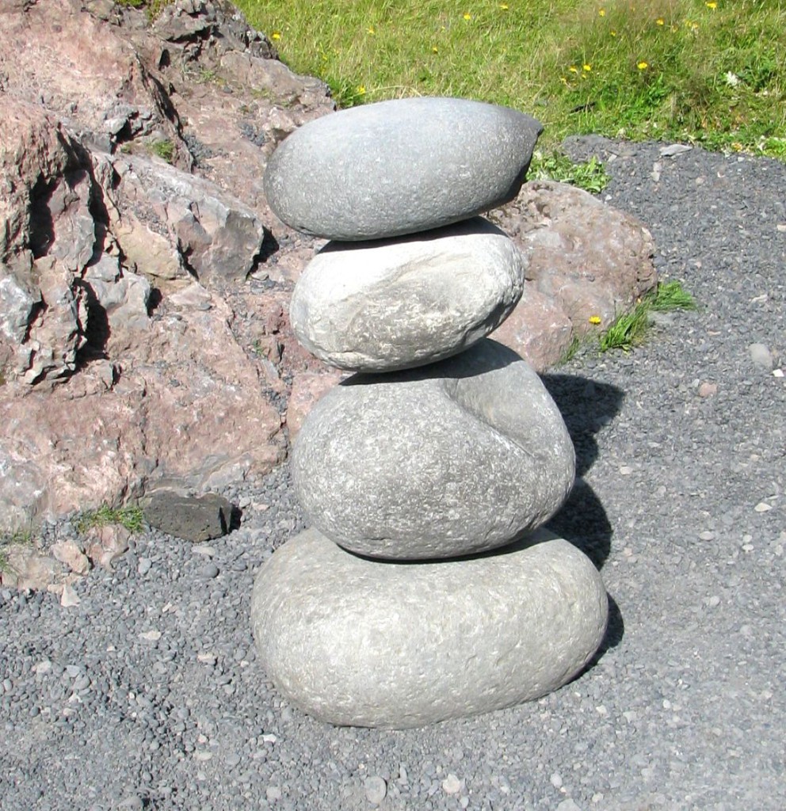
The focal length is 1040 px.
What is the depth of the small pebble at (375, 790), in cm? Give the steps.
Edge pixels: (376, 776), (376, 805)
Physical size ≈ 10.4 cm
Size in the image = 805 − 776 = 29 px
Depth = focal length × physical size ÷ size in the image = 1040 × 10.4 ÷ 29 = 373.0 cm
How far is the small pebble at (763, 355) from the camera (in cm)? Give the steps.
Edge pixels: (751, 344), (772, 369)
Physical size ≈ 19.6 cm
Size in the image = √((772 − 751)² + (369 − 344)²) = 33 px
Depth = focal length × physical size ÷ size in the image = 1040 × 19.6 ÷ 33 = 617.7 cm
